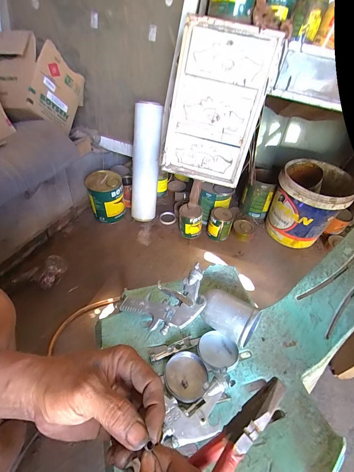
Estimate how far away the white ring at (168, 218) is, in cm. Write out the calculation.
Edge pixels: (159, 218), (176, 218)
True span: about 9.0 cm
Span in the image = 176 - 159 = 17 px
Focal length: about 250 px
Depth = focal length * true span / span in the image = 250 * 9.0 / 17 = 132.4 cm
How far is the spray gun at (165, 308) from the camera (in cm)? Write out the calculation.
Edge pixels: (119, 310), (202, 273)
True span: about 17.9 cm
Span in the image = sqrt((202 - 119)^2 + (310 - 273)^2) = 91 px
Depth = focal length * true span / span in the image = 250 * 17.9 / 91 = 49.2 cm
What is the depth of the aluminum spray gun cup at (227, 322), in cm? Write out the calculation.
Edge pixels: (203, 295), (256, 326)
True span: about 12.0 cm
Span in the image = sqrt((256 - 203)^2 + (326 - 295)^2) = 61 px
Depth = focal length * true span / span in the image = 250 * 12.0 / 61 = 49.2 cm
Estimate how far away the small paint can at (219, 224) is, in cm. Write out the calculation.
Edge pixels: (225, 207), (215, 241)
True span: about 16.4 cm
Span in the image = sqrt((225 - 215)^2 + (241 - 207)^2) = 35 px
Depth = focal length * true span / span in the image = 250 * 16.4 / 35 = 117.1 cm
